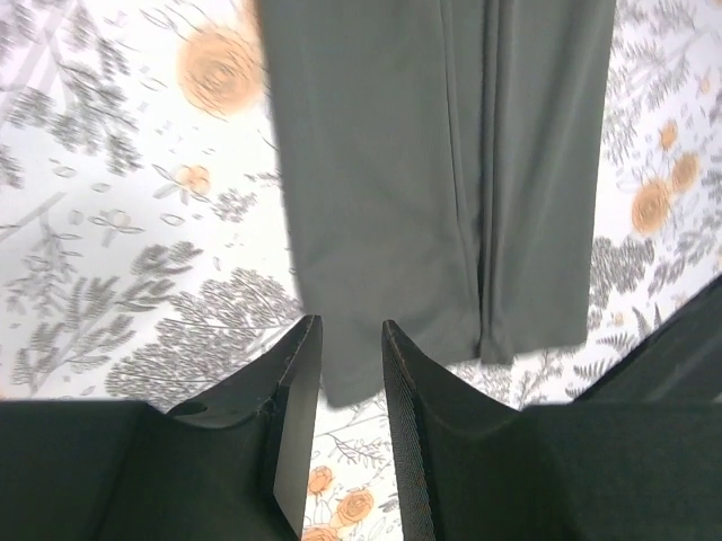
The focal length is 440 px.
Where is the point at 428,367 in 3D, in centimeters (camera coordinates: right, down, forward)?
(1.7, 2.1, 9.8)

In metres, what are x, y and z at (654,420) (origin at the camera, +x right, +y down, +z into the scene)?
(0.022, 0.011, 0.032)

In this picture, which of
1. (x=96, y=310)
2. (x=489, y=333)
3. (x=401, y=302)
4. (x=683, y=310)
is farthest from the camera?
(x=683, y=310)

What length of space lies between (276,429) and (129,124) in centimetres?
18.5

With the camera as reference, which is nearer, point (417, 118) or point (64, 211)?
point (64, 211)

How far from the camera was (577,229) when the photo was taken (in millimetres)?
318

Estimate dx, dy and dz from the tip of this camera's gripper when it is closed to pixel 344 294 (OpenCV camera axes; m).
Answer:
(-0.003, -0.006, 0.114)

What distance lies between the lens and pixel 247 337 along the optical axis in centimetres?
24.8

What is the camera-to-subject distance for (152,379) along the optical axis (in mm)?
234

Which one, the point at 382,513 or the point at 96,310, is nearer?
the point at 96,310

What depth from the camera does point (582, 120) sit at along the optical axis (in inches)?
11.66

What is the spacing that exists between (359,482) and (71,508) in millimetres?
304

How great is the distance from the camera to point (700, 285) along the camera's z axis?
389 mm

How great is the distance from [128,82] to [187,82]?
0.03m

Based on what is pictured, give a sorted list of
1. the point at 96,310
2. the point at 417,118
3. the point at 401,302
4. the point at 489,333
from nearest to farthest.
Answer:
the point at 96,310 < the point at 417,118 < the point at 401,302 < the point at 489,333

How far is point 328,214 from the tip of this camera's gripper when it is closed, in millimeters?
111

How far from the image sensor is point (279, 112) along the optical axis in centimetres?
22.4

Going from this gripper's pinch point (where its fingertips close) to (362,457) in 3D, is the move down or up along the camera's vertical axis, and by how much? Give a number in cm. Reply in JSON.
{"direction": "down", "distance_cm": 10.5}

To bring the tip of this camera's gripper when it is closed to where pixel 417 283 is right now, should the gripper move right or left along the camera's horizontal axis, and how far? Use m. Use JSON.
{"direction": "right", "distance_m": 0.043}

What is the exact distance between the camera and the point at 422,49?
243 millimetres

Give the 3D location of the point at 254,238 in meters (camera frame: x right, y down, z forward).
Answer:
(-0.052, -0.019, 0.235)

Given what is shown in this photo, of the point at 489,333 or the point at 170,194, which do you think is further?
the point at 489,333

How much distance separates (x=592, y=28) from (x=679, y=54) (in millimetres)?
87

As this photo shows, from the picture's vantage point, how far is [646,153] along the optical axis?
0.33m

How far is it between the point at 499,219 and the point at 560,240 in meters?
0.06

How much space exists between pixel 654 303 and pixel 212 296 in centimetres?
35.9

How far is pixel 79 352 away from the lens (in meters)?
0.22
